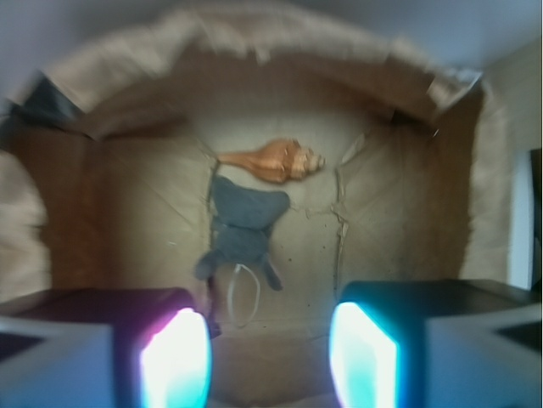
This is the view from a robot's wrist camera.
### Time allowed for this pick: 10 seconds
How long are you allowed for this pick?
10 seconds

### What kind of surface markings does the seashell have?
It has ridges and lighter bands around its spiral end.

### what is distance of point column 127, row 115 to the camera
approximately 7.8 in

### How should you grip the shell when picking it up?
Gently, around its widest part.

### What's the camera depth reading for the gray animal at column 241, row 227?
approximately 8.2 in

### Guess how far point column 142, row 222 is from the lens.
approximately 8.7 in

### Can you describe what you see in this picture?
An orange-brown item and a soft gray item with a pale loop lie at the bottom of an open cardboard box, with my gripper's fingers in the foreground.

